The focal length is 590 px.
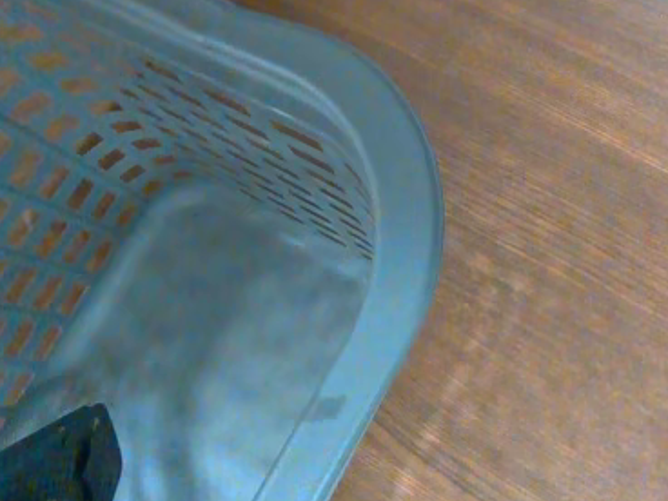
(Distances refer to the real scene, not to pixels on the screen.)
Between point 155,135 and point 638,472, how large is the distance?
1.297 feet

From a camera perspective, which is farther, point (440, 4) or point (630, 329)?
point (440, 4)

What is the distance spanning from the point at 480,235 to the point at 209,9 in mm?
295

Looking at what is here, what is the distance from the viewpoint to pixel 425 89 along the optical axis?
0.48 metres

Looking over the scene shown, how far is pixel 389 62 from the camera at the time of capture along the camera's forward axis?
496mm

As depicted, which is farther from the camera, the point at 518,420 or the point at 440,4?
the point at 440,4

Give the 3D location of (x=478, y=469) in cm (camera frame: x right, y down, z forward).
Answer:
(10.0, 15.1, 40.4)

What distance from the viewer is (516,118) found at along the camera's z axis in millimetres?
452

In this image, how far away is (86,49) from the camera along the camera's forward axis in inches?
12.03

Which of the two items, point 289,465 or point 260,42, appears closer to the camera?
point 289,465

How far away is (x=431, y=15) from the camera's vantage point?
494 millimetres

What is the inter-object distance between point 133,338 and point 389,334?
14.92 inches

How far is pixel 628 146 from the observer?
421 millimetres

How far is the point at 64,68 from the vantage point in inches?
14.00

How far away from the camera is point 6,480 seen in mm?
78

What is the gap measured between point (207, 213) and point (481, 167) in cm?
22.4

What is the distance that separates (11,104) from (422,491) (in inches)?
13.96

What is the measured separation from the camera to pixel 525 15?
0.47 meters

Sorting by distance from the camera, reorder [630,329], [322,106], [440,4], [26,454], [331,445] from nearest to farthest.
[26,454] → [331,445] → [322,106] → [630,329] → [440,4]

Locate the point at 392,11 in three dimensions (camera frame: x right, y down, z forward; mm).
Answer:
(52, -210, 506)

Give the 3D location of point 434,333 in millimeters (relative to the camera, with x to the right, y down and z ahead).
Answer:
(75, 61, 433)

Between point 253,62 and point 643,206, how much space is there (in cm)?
33.5

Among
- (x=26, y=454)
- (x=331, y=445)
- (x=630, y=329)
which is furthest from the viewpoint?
(x=630, y=329)
